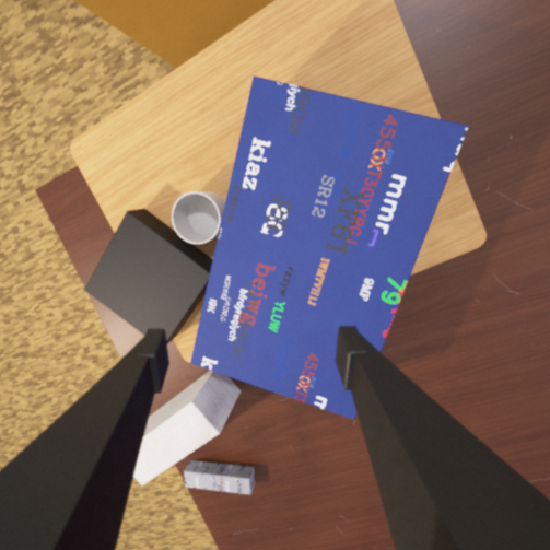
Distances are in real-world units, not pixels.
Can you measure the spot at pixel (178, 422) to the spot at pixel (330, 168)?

About 26 cm.

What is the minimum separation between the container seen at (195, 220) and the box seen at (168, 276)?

About 1 cm.

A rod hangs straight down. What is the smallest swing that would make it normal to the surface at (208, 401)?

About 90 degrees.

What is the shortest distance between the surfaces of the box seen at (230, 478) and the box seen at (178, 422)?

About 3 cm.

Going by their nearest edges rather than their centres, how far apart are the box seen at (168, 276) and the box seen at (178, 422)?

About 5 cm.

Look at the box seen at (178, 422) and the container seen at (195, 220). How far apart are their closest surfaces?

About 14 cm.

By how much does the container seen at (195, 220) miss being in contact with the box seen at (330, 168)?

About 1 cm.

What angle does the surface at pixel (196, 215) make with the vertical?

About 90 degrees.

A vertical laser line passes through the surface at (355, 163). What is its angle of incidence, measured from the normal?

About 0 degrees.

